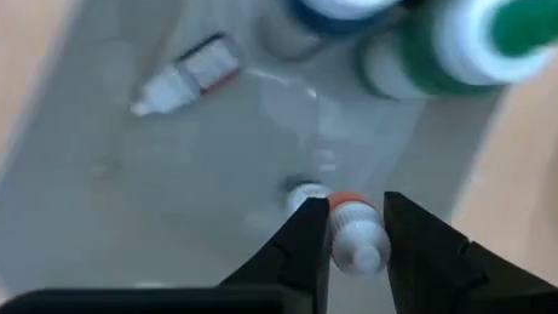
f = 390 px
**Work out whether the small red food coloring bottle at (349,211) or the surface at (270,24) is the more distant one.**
My answer is the surface at (270,24).

